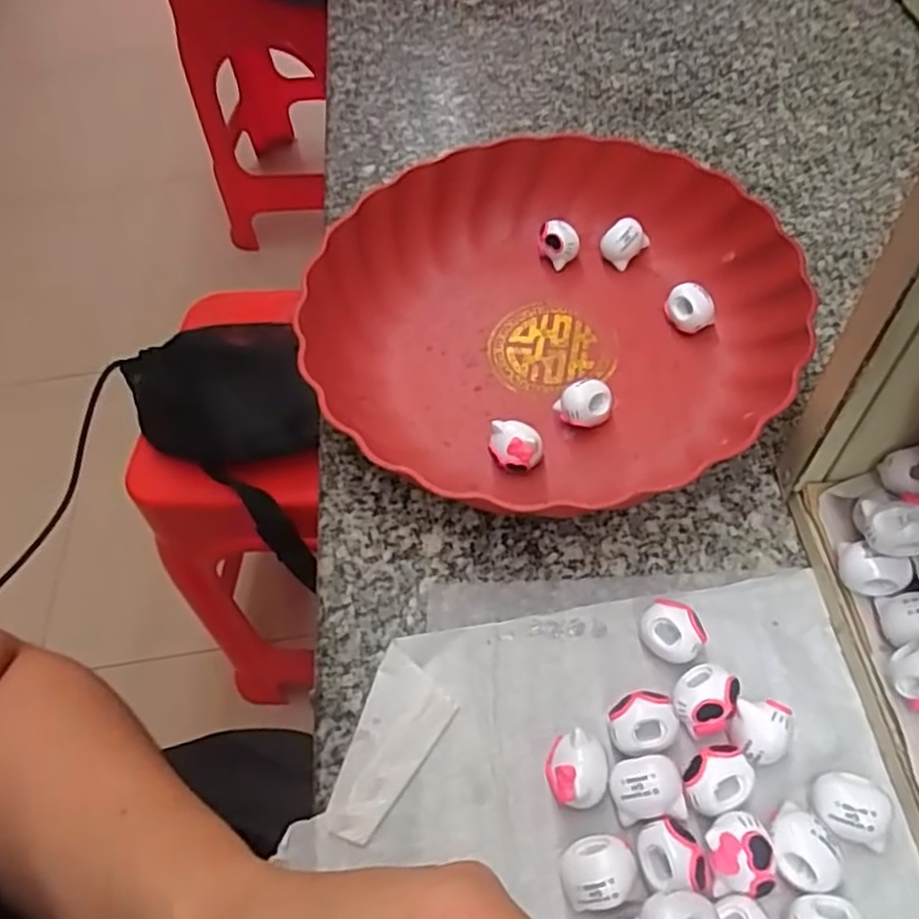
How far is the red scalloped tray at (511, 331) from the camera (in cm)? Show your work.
Endpoints: (294, 325), (814, 325)
Real span: about 27.6 cm
Span in pixels = 814 - 294 = 520 px
Focal length: about 700 px
Distance = focal length * real span / span in pixels = 700 * 27.6 / 520 = 37.2 cm
